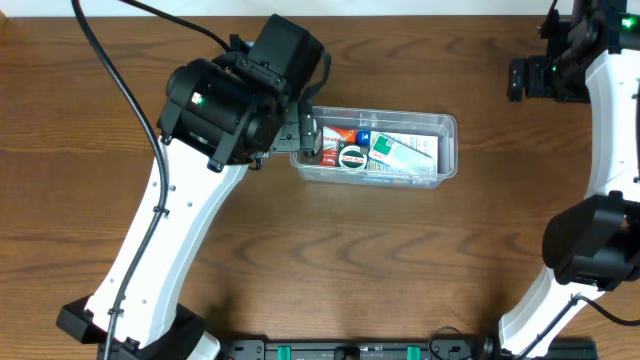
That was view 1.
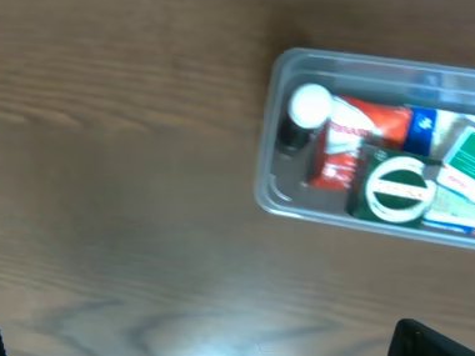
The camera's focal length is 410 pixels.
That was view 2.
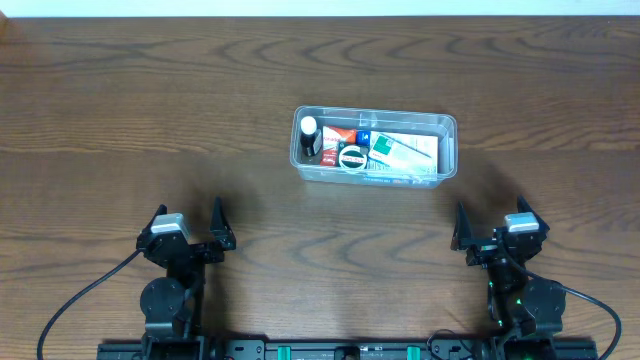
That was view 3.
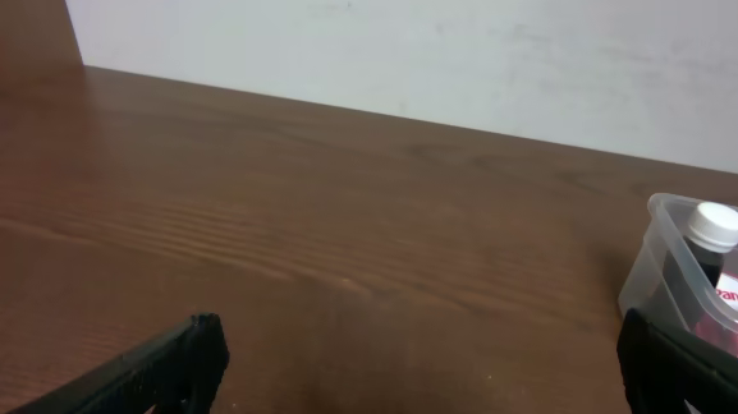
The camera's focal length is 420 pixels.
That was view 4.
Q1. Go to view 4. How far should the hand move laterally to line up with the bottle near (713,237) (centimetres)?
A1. right by 19.1 cm

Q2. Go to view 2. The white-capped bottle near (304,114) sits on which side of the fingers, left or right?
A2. right

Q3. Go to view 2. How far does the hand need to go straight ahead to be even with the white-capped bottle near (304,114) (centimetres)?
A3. ~23.3 cm

